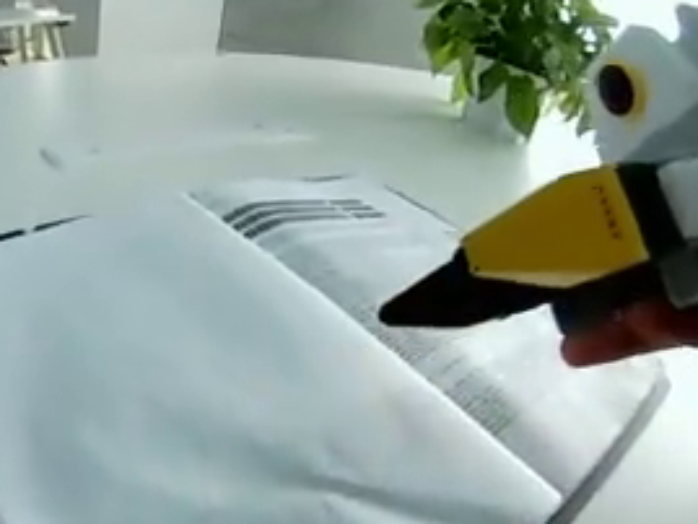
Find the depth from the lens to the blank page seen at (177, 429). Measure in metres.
0.190
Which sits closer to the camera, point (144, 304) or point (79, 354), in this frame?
point (79, 354)
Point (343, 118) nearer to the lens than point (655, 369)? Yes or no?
no
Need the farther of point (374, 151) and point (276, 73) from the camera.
point (276, 73)
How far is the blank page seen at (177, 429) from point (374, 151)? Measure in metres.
0.468
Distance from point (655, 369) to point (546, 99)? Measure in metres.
0.637
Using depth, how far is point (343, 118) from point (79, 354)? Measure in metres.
0.581
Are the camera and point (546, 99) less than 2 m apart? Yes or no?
yes
